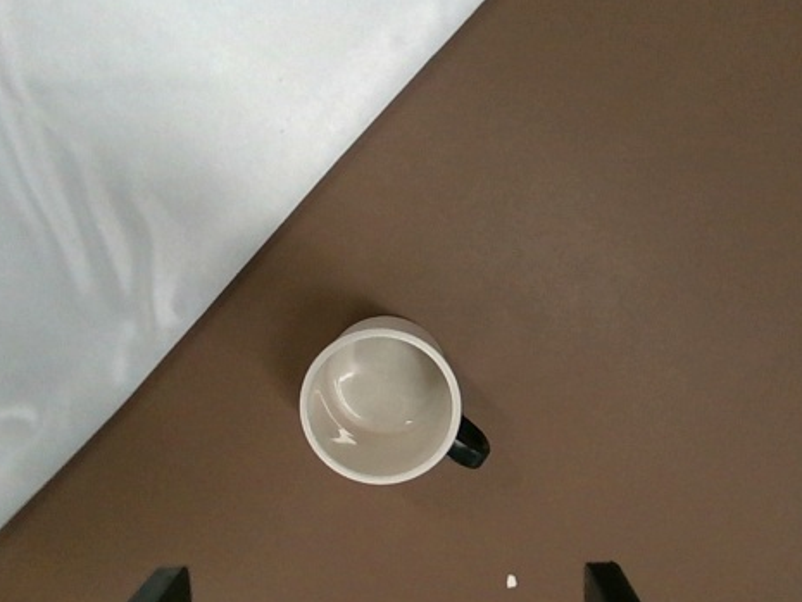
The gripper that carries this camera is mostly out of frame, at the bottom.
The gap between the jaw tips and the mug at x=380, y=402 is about 13 inches.
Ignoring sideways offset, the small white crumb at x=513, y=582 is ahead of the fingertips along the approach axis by 13 inches.
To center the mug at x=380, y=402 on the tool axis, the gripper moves 1 inch to the left and 1 inch down.
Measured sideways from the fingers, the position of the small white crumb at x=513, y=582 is 3 inches to the right.
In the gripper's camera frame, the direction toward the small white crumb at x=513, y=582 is down.
